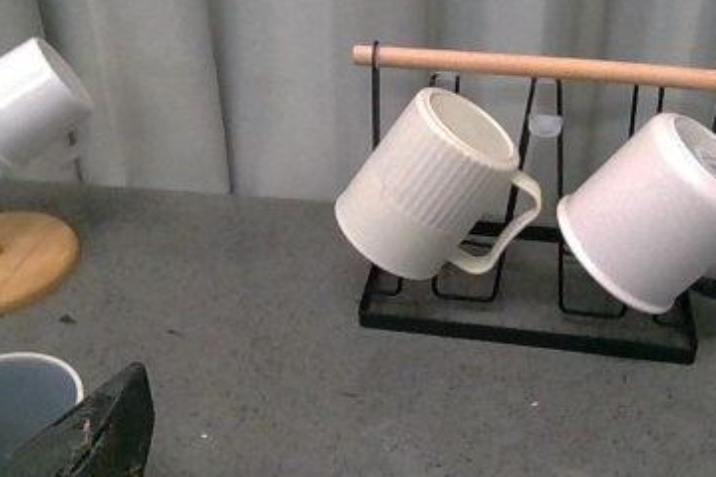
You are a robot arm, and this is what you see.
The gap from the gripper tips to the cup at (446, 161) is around 0.357 m.
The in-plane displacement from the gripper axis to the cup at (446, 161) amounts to 0.019 m to the right and 0.136 m down.
